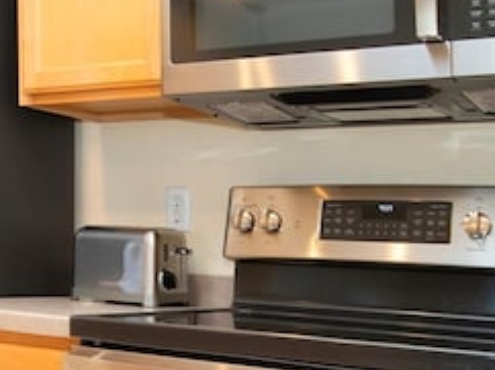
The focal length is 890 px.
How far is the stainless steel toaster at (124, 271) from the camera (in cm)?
212.9
